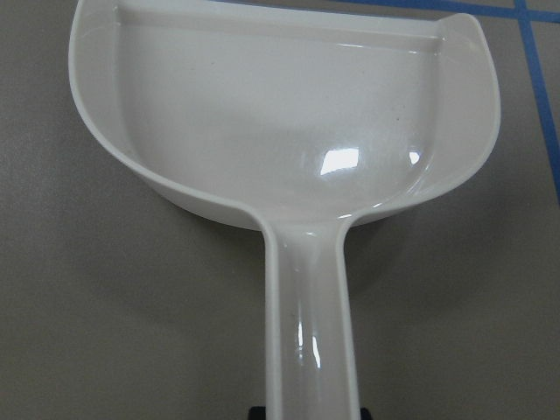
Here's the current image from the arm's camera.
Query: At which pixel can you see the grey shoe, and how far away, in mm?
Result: I can't tell, because I don't see any grey shoe.
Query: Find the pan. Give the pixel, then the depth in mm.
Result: (280,115), 253 millimetres
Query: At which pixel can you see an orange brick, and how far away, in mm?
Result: I don't see the orange brick anywhere in the frame.
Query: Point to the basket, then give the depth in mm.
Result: I don't see the basket anywhere in the frame.
